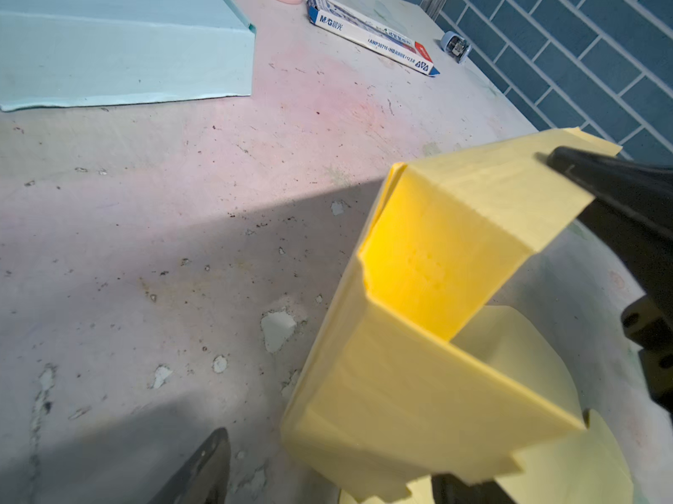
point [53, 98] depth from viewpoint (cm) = 15.6
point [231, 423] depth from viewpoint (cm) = 11.5
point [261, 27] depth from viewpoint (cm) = 31.0
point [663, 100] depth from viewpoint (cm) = 50.1
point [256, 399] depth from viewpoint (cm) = 12.4
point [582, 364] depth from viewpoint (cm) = 24.4
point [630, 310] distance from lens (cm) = 14.1
